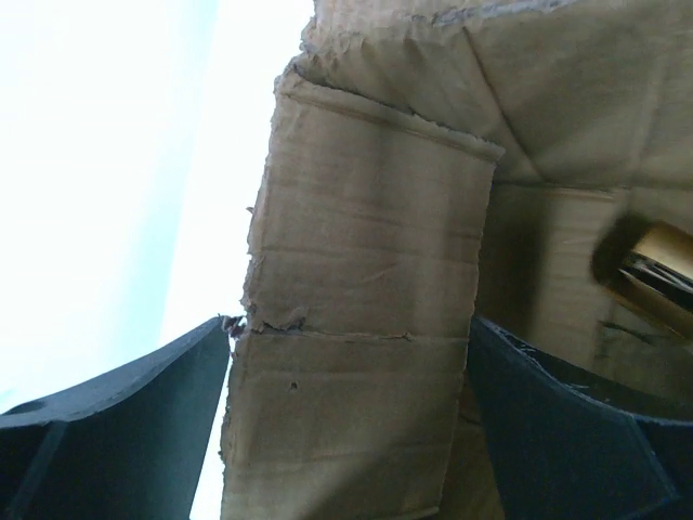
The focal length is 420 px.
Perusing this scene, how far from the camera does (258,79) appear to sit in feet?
1.183

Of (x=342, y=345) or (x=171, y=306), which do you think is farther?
(x=171, y=306)

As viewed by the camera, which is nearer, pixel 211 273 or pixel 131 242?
pixel 211 273

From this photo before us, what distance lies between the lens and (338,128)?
0.112 m

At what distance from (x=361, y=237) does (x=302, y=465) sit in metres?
0.063

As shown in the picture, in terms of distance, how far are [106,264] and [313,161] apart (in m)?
0.395

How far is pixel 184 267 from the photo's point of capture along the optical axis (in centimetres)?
40.9

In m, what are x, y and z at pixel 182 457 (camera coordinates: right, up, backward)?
(-0.042, -0.047, -0.106)

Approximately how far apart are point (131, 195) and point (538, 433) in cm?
44.4

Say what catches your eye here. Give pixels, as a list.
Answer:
- cylinder (650, 271)

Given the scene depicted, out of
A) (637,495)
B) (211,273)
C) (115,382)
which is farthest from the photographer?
(211,273)

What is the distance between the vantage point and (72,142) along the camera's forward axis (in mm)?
373

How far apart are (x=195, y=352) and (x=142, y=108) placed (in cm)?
39.0

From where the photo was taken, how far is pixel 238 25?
378 millimetres

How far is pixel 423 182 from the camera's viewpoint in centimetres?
12.3

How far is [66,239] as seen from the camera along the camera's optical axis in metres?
0.389

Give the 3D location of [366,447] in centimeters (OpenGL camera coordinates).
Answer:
(0.5, -5.1, -12.0)

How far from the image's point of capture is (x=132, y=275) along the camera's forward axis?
1.470 ft
